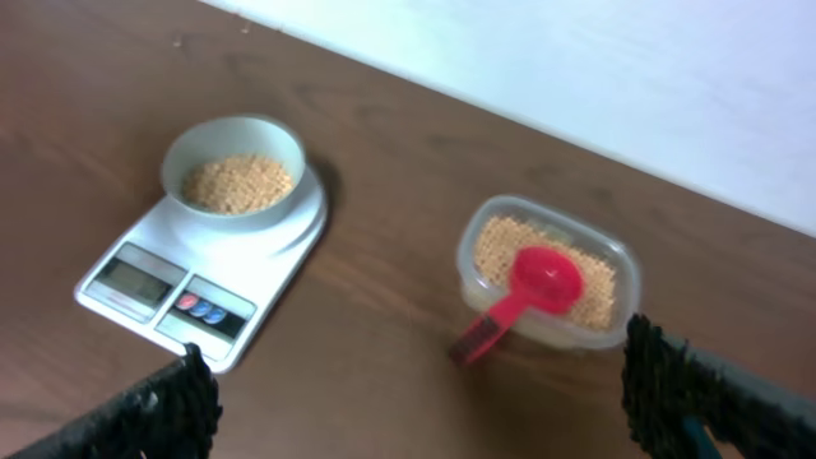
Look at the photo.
Q1. Is the separation between the bowl at column 245, row 134 and the tool tip below 50 centimetres?
(1) Yes
(2) No
A1. (1) Yes

Q2. How much do the fingers need to go left or right to get in line with the red scoop at column 545, row 276?
(1) left 12.2 centimetres
(2) right 12.2 centimetres
A2. (2) right 12.2 centimetres

Q3. From fingertips to the scale at column 188, row 279, what's the distance?
(1) 59.9 centimetres
(2) 33.0 centimetres
(3) 18.2 centimetres
(4) 108.8 centimetres
A3. (2) 33.0 centimetres

Q4. By how much should the gripper move forward to bring its tips level with the red scoop at column 545, row 276?
(1) 14.3 centimetres
(2) 8.4 centimetres
(3) 40.8 centimetres
(4) 24.1 centimetres
A4. (4) 24.1 centimetres

